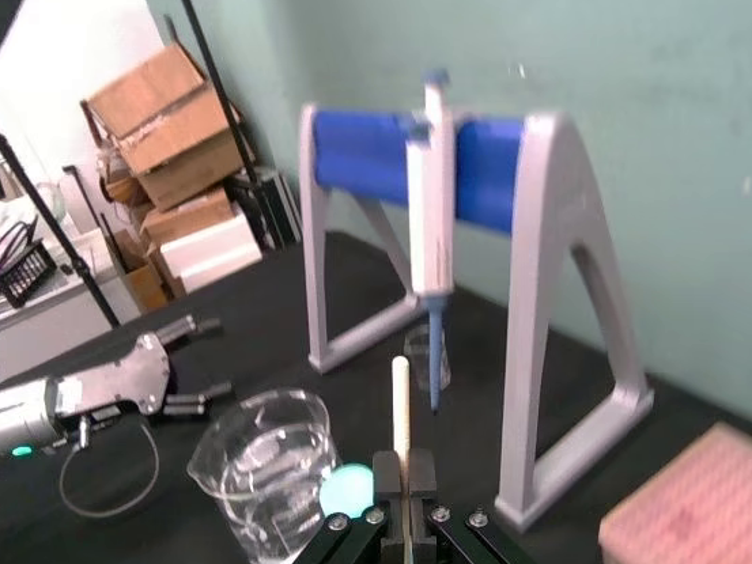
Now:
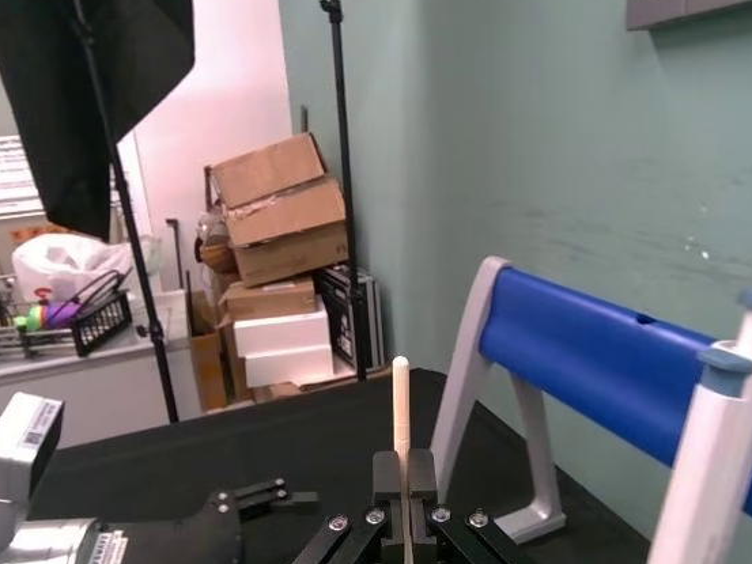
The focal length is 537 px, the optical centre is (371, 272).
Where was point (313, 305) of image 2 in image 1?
[230, 212]
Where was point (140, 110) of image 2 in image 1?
out of view
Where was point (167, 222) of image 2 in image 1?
[65, 170]
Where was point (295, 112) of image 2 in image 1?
[160, 23]
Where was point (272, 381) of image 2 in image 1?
hidden
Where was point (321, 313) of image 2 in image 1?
[240, 217]
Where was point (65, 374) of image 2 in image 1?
[7, 328]
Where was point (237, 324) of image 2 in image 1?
[163, 248]
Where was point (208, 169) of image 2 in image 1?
[85, 103]
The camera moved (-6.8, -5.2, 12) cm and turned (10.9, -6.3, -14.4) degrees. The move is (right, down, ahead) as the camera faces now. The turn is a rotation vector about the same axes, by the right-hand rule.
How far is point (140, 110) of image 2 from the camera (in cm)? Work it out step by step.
Match in image 1: out of view, so can't triangulate
Estimated depth ~ 109.6 cm
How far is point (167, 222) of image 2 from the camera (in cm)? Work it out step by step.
Match in image 1: (65, 170)
Lens distortion: small
With the camera's turn undone = (65, 170) rotated by (-10.9, 6.3, 14.4) degrees = (165, 215)
Shift in y = 215 - 222 = -7 px, too small to triangulate
Estimated depth ~ 253.1 cm
